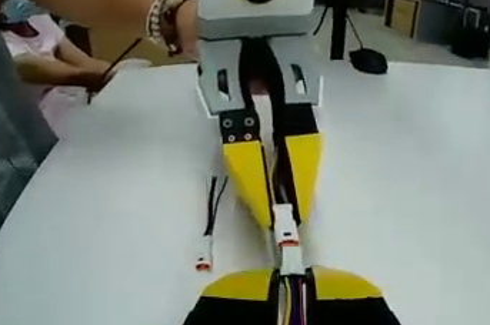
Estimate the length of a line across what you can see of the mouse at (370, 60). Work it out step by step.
True size ≈ 7.0 cm
Edges: (350, 60), (386, 60)
Size in the image = 386 - 350 = 36 px
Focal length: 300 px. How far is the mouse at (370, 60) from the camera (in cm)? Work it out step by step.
Distance = focal length · true size / size in the image = 300 · 7.0 / 36 = 58.3 cm
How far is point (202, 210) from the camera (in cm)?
23.3
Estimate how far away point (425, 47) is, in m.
4.182
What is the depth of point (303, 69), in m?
0.198
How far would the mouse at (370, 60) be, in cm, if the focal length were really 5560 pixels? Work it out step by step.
Distance = focal length · true size / size in the image = 5560 · 7.0 / 36 = 1081.1 cm
